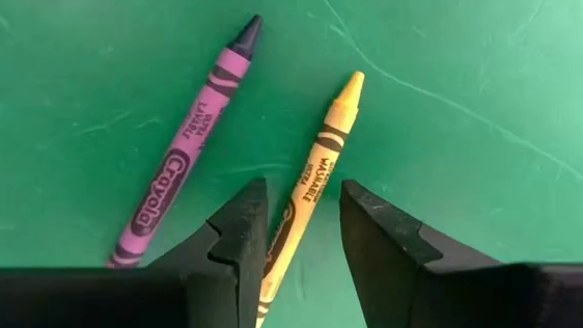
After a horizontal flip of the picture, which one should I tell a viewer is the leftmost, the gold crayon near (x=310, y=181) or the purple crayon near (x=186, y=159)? the gold crayon
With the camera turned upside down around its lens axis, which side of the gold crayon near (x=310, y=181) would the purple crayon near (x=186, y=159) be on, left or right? right
